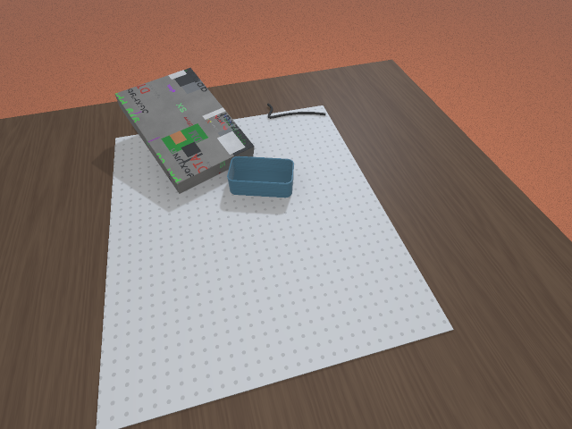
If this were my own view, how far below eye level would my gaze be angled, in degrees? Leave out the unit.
52
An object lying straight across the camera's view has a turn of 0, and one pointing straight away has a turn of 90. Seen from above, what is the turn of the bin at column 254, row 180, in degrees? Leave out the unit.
4
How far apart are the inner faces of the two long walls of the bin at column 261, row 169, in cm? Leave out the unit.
5.3
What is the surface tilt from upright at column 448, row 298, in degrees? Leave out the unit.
90
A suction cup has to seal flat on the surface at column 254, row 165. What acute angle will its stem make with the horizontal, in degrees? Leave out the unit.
0
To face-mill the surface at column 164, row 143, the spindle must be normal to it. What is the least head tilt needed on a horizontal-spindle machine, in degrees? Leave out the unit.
76
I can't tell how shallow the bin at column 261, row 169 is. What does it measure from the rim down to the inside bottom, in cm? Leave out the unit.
3.1
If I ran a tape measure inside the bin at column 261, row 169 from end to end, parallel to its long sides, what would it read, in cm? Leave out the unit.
9.9
